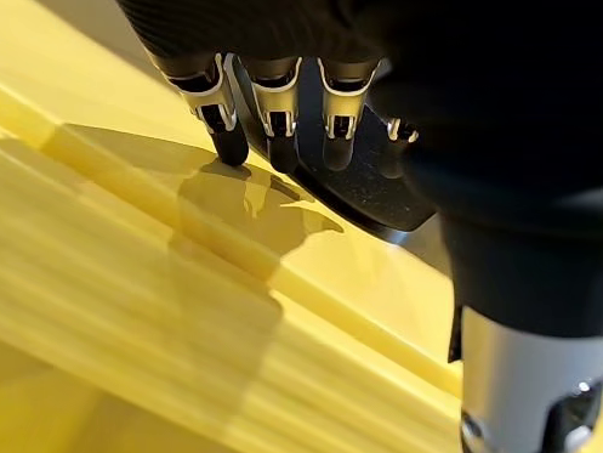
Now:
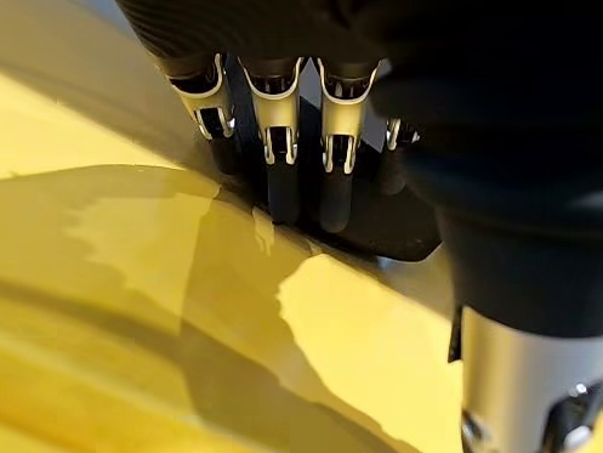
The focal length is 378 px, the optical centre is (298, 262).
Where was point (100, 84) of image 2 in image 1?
hidden
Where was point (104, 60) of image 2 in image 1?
hidden
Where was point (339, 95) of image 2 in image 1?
on the gripper
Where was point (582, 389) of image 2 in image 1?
on the gripper
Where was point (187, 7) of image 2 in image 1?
on the gripper
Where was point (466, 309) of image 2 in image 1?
on the gripper
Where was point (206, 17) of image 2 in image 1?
on the gripper
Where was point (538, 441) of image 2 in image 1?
on the gripper
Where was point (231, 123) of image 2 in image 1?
on the gripper
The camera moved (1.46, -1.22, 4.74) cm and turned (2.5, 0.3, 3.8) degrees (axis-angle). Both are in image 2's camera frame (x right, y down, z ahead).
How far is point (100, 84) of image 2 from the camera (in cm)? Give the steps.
In image 1: hidden, so can't triangulate
Estimated depth ≈ 15.7 cm
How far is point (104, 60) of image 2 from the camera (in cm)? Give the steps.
In image 1: hidden, so can't triangulate
Estimated depth ≈ 16.9 cm
